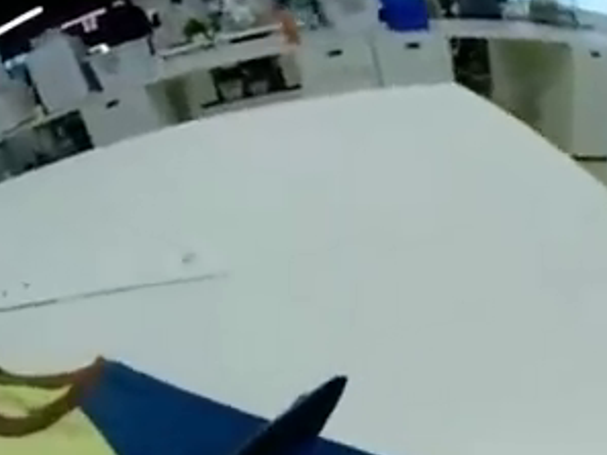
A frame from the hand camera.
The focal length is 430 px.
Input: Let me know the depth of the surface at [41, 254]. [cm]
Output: approximately 48.3 centimetres
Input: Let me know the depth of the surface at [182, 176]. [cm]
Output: approximately 60.5 centimetres
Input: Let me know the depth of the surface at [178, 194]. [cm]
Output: approximately 54.7 centimetres
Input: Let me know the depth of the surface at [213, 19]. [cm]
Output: approximately 465.1 centimetres
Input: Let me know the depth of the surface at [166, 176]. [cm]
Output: approximately 62.0 centimetres
